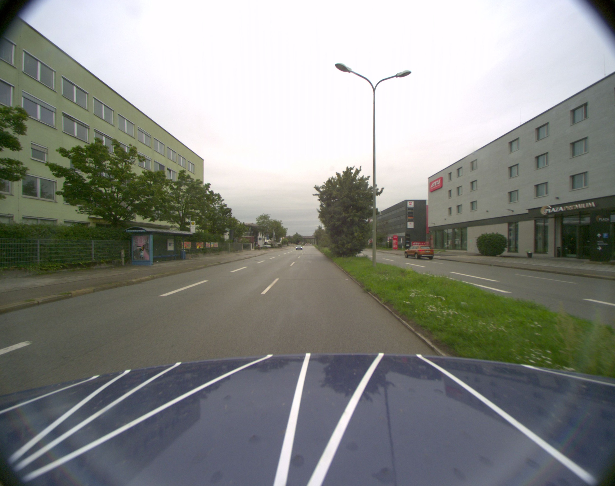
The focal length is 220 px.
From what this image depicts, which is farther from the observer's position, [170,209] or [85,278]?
[170,209]

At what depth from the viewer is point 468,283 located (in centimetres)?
925

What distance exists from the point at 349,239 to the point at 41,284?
17.2 metres

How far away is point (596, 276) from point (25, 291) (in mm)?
25297

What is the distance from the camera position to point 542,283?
9.68 metres

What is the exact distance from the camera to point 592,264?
14.8 metres

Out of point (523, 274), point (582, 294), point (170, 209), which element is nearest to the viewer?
point (582, 294)

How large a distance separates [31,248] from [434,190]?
172 ft

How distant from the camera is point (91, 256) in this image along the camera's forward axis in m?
12.7

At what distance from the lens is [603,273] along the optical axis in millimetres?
11917

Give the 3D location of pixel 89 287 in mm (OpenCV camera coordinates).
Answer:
(-8809, 1675, 8677)

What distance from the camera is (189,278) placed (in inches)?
455

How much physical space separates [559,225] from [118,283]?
117 feet

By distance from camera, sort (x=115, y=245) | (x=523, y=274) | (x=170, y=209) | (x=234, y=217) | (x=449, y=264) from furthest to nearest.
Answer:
(x=234, y=217) > (x=170, y=209) > (x=449, y=264) > (x=115, y=245) > (x=523, y=274)

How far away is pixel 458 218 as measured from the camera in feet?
120

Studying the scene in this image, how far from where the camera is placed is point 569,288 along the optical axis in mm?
8490

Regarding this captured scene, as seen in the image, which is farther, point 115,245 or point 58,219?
point 58,219

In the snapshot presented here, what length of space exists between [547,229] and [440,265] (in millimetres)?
15511

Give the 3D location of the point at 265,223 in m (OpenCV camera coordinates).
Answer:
(-13.30, -6.66, 67.07)

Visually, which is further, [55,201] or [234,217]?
[234,217]

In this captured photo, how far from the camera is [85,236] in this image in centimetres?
1271

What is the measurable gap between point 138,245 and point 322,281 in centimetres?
1368

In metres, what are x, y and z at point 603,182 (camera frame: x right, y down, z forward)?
(24.94, -5.32, 18.25)
